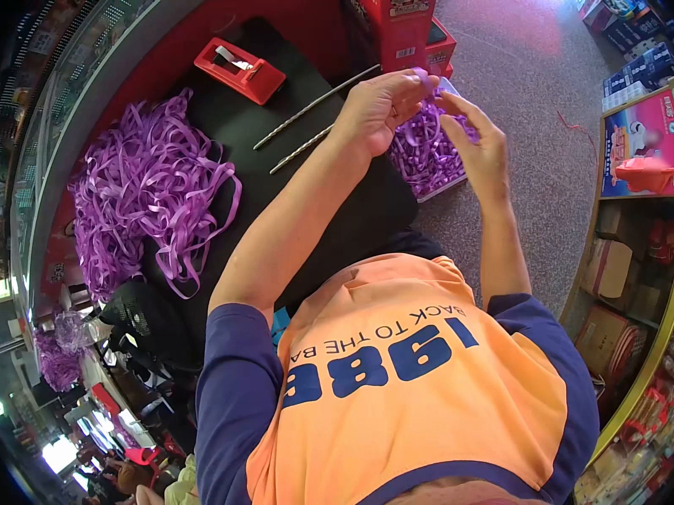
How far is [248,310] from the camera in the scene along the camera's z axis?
0.866 ft

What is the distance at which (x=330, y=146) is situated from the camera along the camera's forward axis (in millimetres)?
234

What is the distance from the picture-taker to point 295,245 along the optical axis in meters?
0.268

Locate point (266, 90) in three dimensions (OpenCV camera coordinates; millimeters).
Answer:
(-106, -235, 315)

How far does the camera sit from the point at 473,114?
22.9 cm

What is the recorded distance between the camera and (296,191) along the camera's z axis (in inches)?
9.79

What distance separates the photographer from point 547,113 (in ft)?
2.940

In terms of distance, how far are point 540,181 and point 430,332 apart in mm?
1231

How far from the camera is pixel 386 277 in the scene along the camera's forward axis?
1.329ft

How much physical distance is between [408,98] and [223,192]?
0.325 metres

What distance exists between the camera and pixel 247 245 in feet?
0.853

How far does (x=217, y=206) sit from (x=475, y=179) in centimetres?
39.8

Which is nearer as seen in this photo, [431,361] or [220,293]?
[431,361]

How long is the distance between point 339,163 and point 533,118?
4.439 feet

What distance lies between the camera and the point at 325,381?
8.43 inches

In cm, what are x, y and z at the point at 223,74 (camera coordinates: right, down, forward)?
(-17.4, -26.6, 29.5)

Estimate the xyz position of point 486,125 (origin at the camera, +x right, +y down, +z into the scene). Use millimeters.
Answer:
(162, -140, 225)

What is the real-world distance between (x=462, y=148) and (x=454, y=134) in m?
0.018

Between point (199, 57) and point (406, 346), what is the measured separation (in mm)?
511
